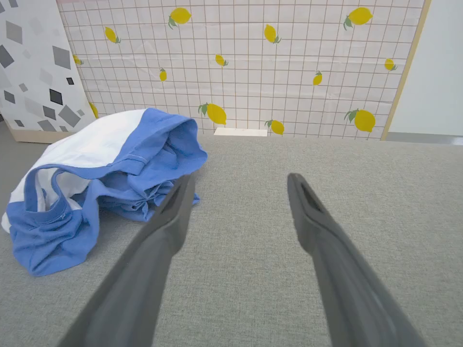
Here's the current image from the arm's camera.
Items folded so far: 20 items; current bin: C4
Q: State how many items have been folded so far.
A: 20 items have been folded so far.
Q: What is the longest dimension of the garment at (103, 179)? Roughly is fine.
A: 258 mm
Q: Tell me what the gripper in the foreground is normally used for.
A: It is used for grasping and moving objects.
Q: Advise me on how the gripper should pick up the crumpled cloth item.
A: Pinch a raised fold of the fabric firmly and lift it slowly so it doesn't slip or snag.
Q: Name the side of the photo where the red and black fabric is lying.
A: The left, but it's blue and white.
